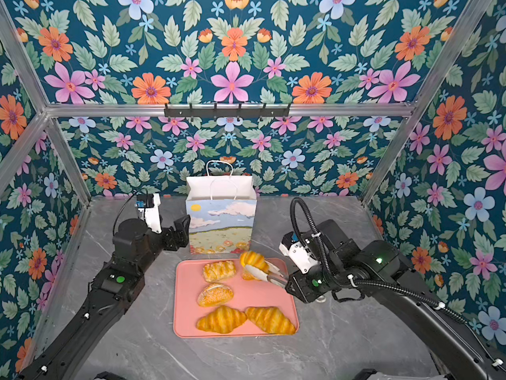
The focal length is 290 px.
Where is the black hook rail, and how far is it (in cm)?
(215, 111), 94.0 cm
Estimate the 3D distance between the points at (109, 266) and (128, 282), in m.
0.071
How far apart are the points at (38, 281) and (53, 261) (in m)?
0.110
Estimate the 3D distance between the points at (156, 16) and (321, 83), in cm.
50.9
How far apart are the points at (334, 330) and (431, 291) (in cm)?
49.6
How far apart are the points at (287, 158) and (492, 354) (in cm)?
84.3
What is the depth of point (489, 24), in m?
0.717
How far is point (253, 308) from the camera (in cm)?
90.6
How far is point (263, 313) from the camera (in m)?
0.872
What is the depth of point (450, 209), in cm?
84.3
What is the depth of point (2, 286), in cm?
80.7
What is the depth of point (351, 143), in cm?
106.4
